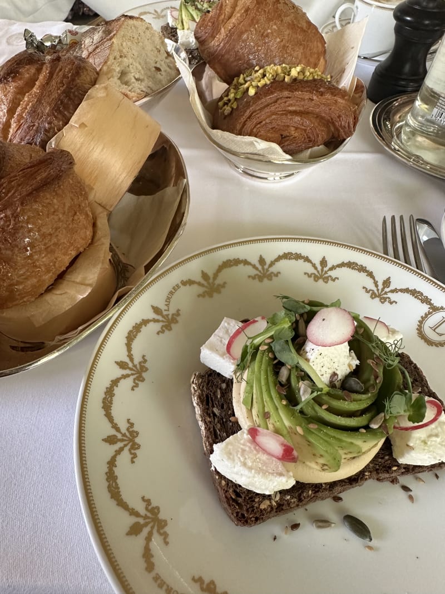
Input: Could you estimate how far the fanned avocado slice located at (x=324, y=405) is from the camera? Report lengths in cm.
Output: 32.9
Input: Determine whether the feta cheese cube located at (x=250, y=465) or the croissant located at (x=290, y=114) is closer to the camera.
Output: feta cheese cube
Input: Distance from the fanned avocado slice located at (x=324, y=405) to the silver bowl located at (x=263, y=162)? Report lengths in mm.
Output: 209
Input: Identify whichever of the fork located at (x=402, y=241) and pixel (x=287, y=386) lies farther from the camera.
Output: fork located at (x=402, y=241)
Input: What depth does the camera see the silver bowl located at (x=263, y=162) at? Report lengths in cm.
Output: 44.5
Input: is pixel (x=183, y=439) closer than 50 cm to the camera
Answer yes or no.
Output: Yes.
